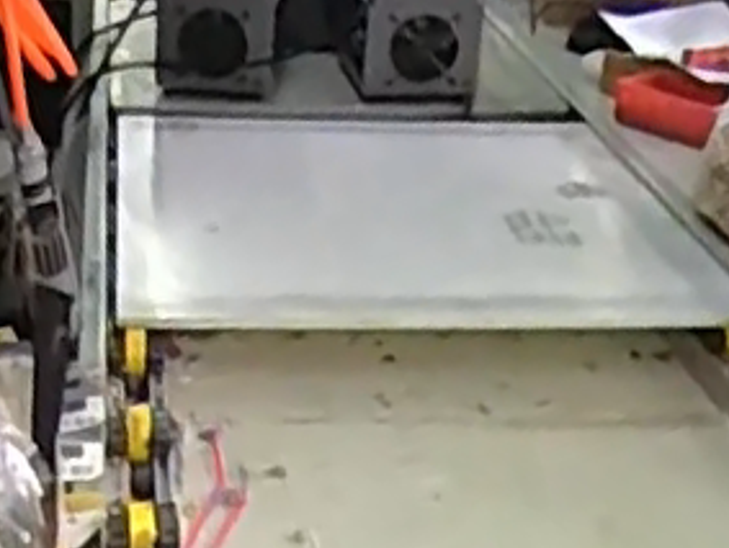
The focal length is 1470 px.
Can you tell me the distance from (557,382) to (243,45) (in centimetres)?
72.2

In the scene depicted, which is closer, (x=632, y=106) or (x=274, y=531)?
(x=274, y=531)

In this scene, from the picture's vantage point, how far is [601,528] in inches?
47.29

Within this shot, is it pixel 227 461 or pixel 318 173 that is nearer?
pixel 227 461

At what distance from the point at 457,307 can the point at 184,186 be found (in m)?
0.418

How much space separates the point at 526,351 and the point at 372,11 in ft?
2.158

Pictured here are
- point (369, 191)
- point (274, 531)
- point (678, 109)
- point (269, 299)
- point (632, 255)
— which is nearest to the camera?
point (274, 531)

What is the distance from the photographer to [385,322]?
4.577 feet

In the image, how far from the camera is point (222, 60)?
1.897 metres

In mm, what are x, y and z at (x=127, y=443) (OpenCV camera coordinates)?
(-186, 133, 1142)

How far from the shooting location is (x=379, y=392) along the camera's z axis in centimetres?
134.8

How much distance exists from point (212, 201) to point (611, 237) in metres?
0.432

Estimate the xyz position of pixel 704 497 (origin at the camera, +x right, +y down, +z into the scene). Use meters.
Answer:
(0.280, 0.186, 1.237)

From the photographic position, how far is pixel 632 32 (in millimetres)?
2072

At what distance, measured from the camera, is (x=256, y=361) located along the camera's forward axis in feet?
4.589

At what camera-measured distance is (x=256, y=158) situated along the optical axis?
1796 millimetres

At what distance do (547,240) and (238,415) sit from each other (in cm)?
39.8

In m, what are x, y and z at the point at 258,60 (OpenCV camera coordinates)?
(-0.135, -0.272, 1.890)

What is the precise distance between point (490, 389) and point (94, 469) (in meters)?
0.437

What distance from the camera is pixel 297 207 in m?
1.625

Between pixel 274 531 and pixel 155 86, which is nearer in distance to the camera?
pixel 274 531

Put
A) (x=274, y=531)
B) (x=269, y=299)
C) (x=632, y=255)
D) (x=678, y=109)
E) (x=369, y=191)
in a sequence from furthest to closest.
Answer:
(x=678, y=109) > (x=369, y=191) > (x=632, y=255) > (x=269, y=299) > (x=274, y=531)

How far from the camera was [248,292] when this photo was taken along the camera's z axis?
1.392m
